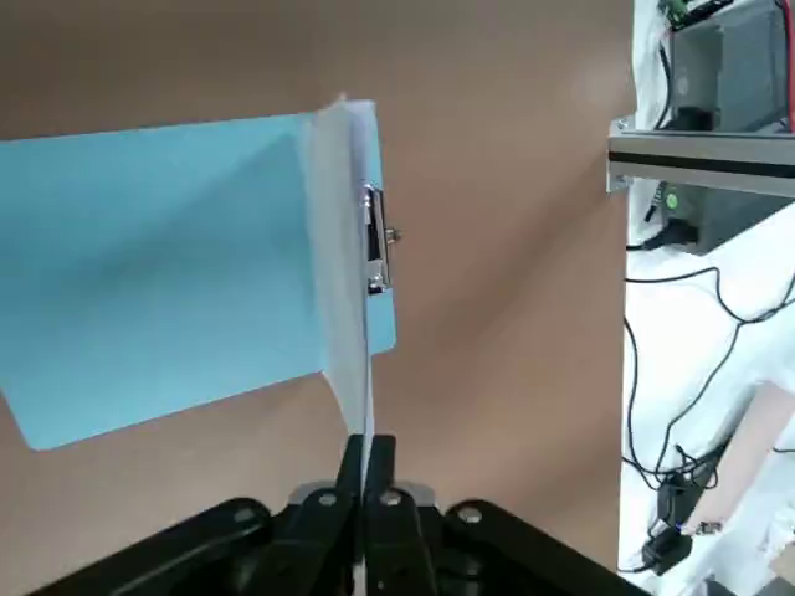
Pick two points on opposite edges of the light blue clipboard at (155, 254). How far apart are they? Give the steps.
Real span ≈ 22.4 cm
Edge pixels: (144, 130), (170, 413)
Span in the image = √((170 − 144)² + (413 − 130)²) = 284 px
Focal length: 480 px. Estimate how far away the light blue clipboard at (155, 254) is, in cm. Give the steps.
Depth = focal length × real span / span in the image = 480 × 22.4 / 284 = 37.9 cm
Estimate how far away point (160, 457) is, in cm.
41.3
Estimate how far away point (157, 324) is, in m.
0.376
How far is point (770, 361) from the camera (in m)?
0.828
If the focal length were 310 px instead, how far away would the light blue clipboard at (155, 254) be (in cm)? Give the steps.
Depth = focal length × real span / span in the image = 310 × 22.4 / 284 = 24.5 cm
